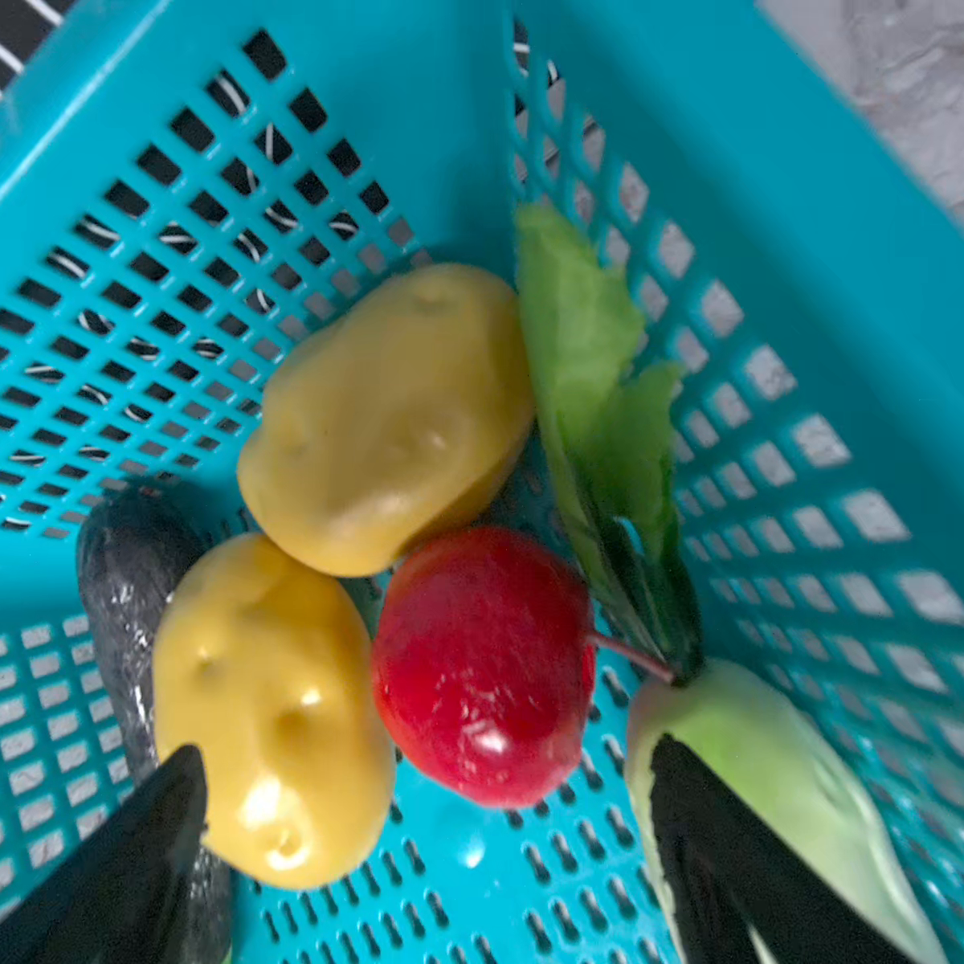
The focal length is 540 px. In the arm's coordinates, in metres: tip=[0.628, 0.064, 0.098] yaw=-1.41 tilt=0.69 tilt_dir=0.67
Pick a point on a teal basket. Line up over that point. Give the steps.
Teal basket: pixel (38, 150)
Spot straight below the gripper: (460, 736)
Offset right in the image ~ -0.070 m
Offset up in the image ~ 0.110 m
Image right, in the arm's axes = (cos(yaw), sin(yaw)) = (cos(-1.41), sin(-1.41)) = (0.160, -0.987)
Image up, in the arm's axes = (-sin(yaw), cos(yaw)) = (0.987, 0.160)
Move = offset right * image right + offset up * image up = -0.070 * (0.160, -0.987) + 0.110 * (0.987, 0.160) = (0.097, 0.087) m
New position = tip + move = (0.628, 0.064) + (0.097, 0.087) = (0.725, 0.151) m
Length of the move = sqrt(0.097**2 + 0.087**2) = 0.130 m
Lined up already (within 0.02 m)? 0.130 >= 0.02, so no
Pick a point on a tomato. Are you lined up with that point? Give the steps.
Tomato: pixel (479, 668)
Spot straight below the gripper: (460, 736)
Offset right in the image ~ 0.004 m
Offset up in the image ~ 0.013 m
Image right, in the arm's axes = (cos(yaw), sin(yaw)) = (cos(-1.41), sin(-1.41)) = (0.160, -0.987)
Image up, in the arm's axes = (-sin(yaw), cos(yaw)) = (0.987, 0.160)
Move = offset right * image right + offset up * image up = 0.004 * (0.160, -0.987) + 0.013 * (0.987, 0.160) = (0.013, -0.002) m
New position = tip + move = (0.628, 0.064) + (0.013, -0.002) = (0.641, 0.062) m
Length of the move = sqrt(0.013**2 + (-0.002)**2) = 0.013 m
Lined up (within 0.02 m)? 0.013 < 0.02, so yes
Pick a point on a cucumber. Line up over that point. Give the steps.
Cucumber: pixel (130, 568)
Spot straight below the gripper: (460, 736)
Offset right in the image ~ -0.116 m
Offset up in the image ~ 0.030 m
Image right, in the arm's axes = (cos(yaw), sin(yaw)) = (cos(-1.41), sin(-1.41)) = (0.160, -0.987)
Image up, in the arm's axes = (-sin(yaw), cos(yaw)) = (0.987, 0.160)
Move = offset right * image right + offset up * image up = -0.116 * (0.160, -0.987) + 0.030 * (0.987, 0.160) = (0.011, 0.119) m
New position = tip + move = (0.628, 0.064) + (0.011, 0.119) = (0.639, 0.183) m
Length of the move = sqrt(0.011**2 + 0.119**2) = 0.120 m
Lined up already (within 0.02 m)? 0.120 >= 0.02, so no
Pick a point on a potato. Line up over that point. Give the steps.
Potato: pixel (271, 700)
Spot straight below the gripper: (460, 736)
Offset right in the image ~ -0.054 m
Offset up in the image ~ 0.000 m
Image right, in the arm's axes = (cos(yaw), sin(yaw)) = (cos(-1.41), sin(-1.41)) = (0.160, -0.987)
Image up, in the arm's axes = (-sin(yaw), cos(yaw)) = (0.987, 0.160)
Move = offset right * image right + offset up * image up = -0.054 * (0.160, -0.987) + 0.000 * (0.987, 0.160) = (-0.009, 0.053) m
New position = tip + move = (0.628, 0.064) + (-0.009, 0.053) = (0.619, 0.117) m
Length of the move = sqrt((-0.009)**2 + 0.053**2) = 0.054 m
Lined up already (within 0.02 m)? 0.054 >= 0.02, so no
